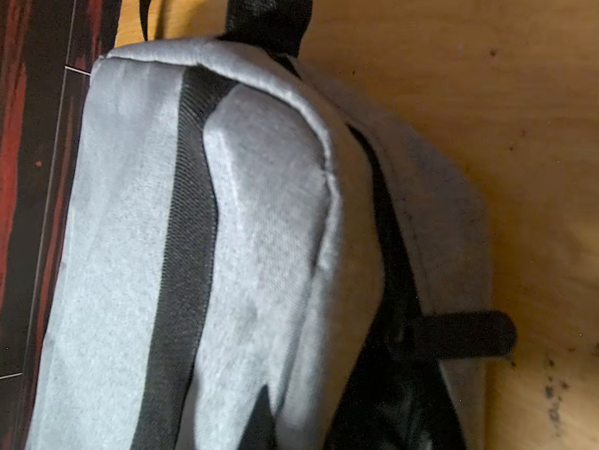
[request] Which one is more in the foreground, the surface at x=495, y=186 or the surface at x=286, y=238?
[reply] surface at x=286, y=238
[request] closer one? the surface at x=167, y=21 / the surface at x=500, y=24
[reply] surface at x=500, y=24
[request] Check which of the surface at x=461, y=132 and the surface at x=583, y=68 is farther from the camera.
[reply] surface at x=461, y=132
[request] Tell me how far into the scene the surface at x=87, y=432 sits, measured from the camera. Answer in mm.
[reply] 179
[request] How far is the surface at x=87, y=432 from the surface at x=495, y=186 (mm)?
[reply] 216
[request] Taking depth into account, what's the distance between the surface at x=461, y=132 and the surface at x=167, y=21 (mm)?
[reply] 283
